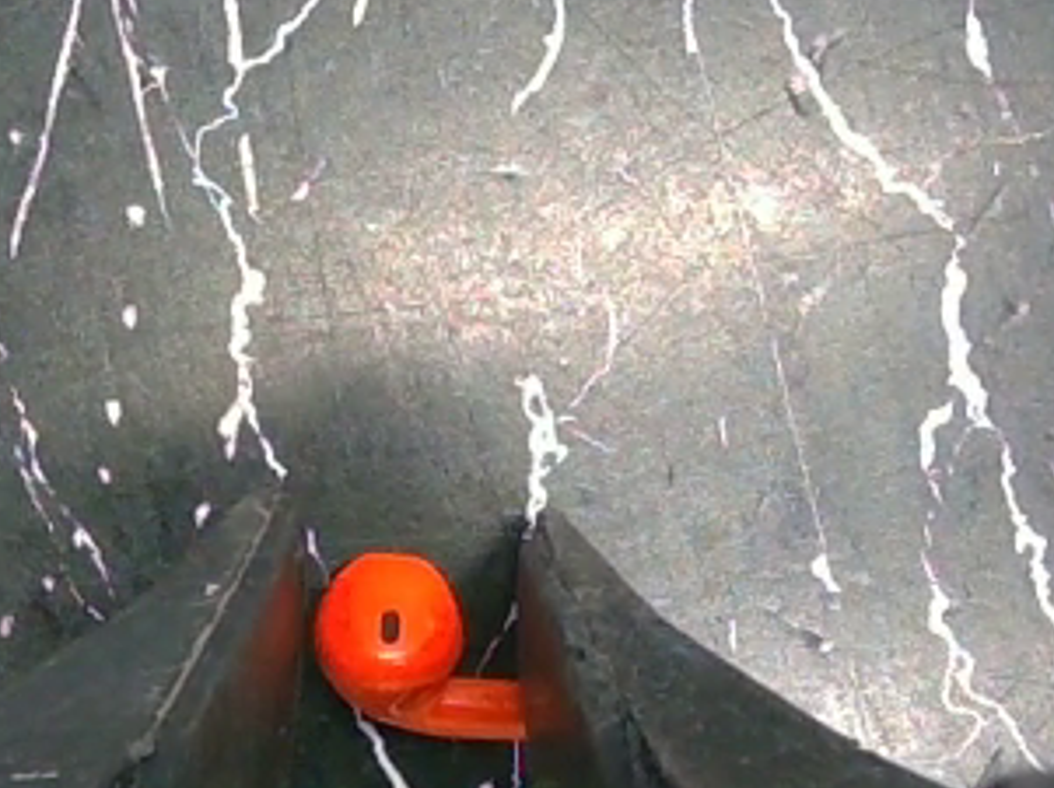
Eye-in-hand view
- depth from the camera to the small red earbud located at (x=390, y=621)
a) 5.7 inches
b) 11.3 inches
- a
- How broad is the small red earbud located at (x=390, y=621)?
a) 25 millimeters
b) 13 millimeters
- b
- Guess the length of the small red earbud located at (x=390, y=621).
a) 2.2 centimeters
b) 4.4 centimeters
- a
